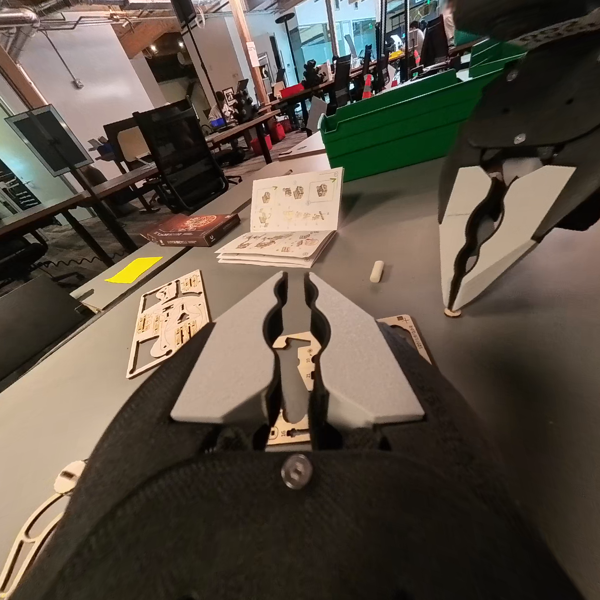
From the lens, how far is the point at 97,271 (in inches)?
100.94

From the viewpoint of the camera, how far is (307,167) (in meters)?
0.671

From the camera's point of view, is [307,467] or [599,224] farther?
[599,224]

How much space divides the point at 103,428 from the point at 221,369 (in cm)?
21.4

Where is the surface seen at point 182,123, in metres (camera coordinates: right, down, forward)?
(-0.844, -1.263, 1.806)

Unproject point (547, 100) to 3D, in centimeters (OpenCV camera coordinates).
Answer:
(14.2, -11.4, 14.4)

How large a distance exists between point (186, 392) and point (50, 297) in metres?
0.500

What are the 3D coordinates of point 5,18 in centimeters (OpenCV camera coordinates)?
(-372.4, -356.6, 318.7)

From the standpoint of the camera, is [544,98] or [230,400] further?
[544,98]

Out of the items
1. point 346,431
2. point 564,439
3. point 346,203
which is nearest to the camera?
point 346,431

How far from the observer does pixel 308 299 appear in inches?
5.16

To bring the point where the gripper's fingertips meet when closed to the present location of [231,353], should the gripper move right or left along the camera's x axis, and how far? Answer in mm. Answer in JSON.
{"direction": "left", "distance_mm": 23}

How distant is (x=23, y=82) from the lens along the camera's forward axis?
3214 millimetres

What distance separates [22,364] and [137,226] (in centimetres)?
385.2

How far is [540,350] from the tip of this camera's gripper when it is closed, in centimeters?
16.1

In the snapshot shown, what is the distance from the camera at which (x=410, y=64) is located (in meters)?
4.481

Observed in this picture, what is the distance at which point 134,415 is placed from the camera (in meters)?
0.064

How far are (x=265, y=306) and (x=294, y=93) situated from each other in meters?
5.000

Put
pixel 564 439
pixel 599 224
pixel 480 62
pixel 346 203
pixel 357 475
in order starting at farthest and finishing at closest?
pixel 480 62 → pixel 346 203 → pixel 599 224 → pixel 564 439 → pixel 357 475

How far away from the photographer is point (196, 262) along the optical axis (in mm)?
414

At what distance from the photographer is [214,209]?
61.3 cm

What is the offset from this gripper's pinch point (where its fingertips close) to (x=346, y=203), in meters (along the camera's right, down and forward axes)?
(0.077, -0.145, 0.268)

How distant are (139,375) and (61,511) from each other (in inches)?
4.10

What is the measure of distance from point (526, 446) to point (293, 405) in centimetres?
13.0

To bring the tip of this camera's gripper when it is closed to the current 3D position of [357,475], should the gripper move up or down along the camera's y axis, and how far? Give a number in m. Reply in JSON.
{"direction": "down", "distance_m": 0.050}

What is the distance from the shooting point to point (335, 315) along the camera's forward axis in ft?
0.327
